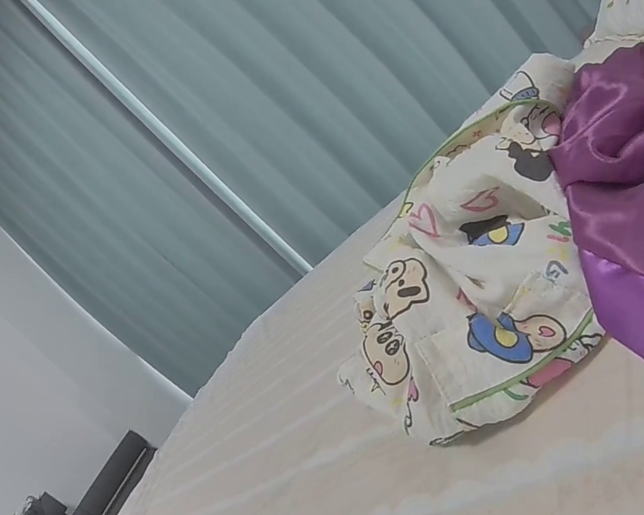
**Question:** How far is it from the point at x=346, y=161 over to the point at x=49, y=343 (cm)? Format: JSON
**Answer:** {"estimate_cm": 219}

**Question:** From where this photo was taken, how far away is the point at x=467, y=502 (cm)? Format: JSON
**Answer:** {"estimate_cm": 15}

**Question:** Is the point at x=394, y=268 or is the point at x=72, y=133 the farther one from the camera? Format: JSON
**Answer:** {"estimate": "point at x=72, y=133"}

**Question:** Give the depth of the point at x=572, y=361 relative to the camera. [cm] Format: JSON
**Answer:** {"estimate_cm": 15}

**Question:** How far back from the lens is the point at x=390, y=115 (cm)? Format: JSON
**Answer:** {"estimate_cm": 147}

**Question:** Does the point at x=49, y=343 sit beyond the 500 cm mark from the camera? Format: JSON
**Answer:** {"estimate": false}

